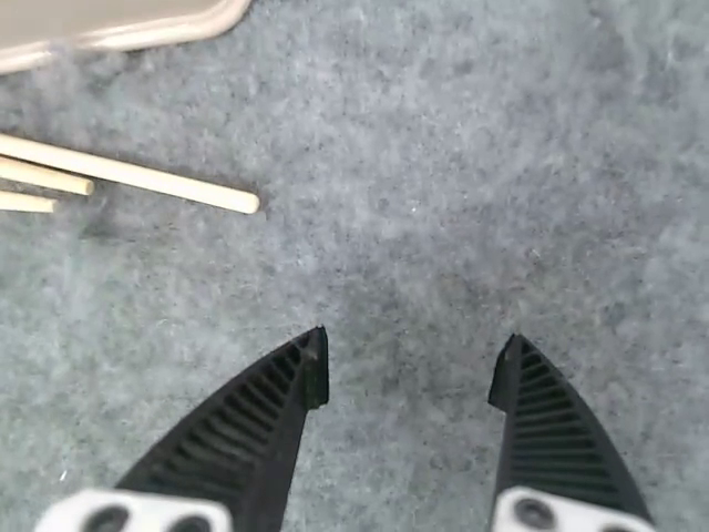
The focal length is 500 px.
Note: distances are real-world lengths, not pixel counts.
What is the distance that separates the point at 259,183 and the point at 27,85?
7.8cm

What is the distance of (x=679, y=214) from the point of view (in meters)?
0.140

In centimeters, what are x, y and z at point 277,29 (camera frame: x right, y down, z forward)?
(-2.6, -7.1, 15.0)

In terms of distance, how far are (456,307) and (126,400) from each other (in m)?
0.097

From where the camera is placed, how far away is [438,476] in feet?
0.448

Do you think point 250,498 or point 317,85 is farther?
point 317,85

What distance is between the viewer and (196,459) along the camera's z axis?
85 mm

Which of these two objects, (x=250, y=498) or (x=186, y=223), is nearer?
(x=250, y=498)

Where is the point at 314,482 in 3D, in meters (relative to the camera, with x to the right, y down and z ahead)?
(-0.014, 0.059, 0.137)

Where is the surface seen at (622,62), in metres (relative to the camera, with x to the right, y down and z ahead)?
(0.074, -0.059, 0.144)

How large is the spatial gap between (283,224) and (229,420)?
0.211 ft

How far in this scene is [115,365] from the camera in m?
0.142

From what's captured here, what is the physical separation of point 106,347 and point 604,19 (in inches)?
6.76

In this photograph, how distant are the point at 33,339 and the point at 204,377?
51 mm

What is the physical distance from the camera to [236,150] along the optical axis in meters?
0.147

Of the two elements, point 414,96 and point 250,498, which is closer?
point 250,498

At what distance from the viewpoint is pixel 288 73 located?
0.148 meters

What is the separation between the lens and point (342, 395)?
139 mm

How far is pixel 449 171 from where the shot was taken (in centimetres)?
14.4

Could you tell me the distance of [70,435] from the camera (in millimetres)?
141

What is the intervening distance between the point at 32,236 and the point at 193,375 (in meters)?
0.063
